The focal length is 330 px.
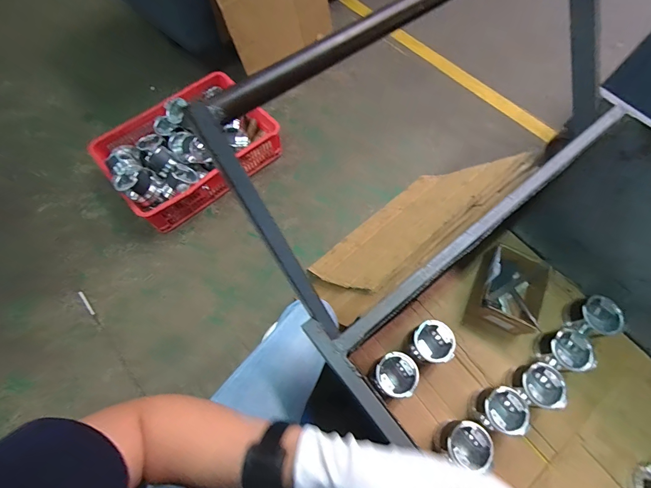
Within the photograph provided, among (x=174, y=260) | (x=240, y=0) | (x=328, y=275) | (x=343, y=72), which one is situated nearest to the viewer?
(x=328, y=275)

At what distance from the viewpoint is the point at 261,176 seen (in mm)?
1382

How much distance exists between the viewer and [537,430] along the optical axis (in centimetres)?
81.6

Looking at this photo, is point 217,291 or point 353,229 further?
point 353,229

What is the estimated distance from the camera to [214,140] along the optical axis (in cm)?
32.6

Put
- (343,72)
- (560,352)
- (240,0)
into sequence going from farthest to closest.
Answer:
(343,72) > (240,0) > (560,352)

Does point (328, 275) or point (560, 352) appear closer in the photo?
point (560, 352)

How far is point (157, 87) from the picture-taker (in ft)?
5.512

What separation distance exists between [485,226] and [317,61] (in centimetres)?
34.9

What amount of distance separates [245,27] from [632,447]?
76.37 inches

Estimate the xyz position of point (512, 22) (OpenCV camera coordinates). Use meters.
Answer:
(0.703, -0.834, 1.236)

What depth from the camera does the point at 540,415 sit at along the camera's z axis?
829mm

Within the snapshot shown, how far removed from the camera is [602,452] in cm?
77.9

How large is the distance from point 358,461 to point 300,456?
4.3 cm

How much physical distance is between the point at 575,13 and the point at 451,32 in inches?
37.35

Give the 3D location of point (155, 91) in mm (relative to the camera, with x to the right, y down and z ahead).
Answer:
(-865, -778, 1674)

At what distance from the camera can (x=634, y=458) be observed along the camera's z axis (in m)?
0.777

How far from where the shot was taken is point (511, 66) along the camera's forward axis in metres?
1.346

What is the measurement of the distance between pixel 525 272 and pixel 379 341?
0.445 metres

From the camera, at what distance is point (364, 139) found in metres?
1.438

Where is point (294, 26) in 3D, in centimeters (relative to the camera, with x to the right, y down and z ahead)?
(-15.1, -105.6, 159.4)

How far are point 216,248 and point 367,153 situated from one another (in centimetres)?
75.3
